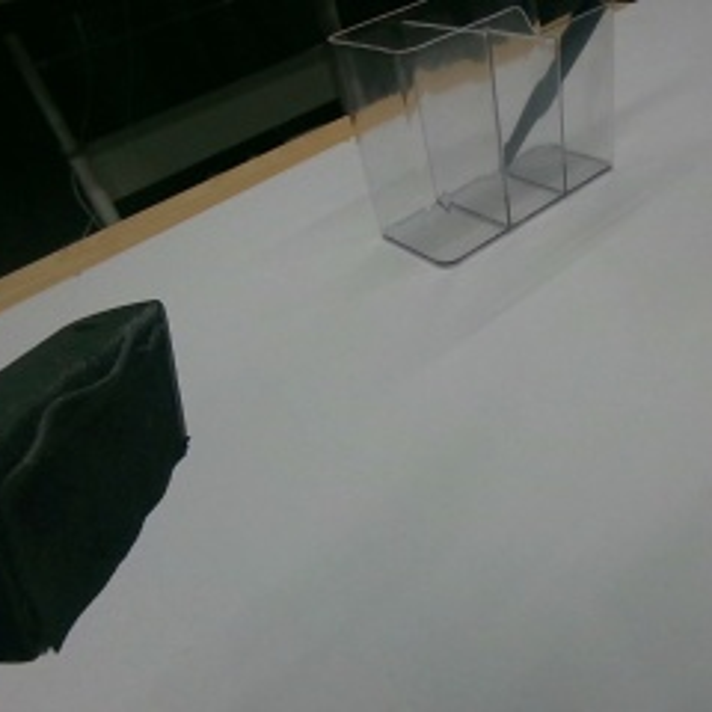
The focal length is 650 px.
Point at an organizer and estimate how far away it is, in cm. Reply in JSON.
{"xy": [476, 96], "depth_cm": 27.9}
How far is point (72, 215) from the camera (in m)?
1.63
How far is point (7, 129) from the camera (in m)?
1.49
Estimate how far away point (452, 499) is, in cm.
20.9
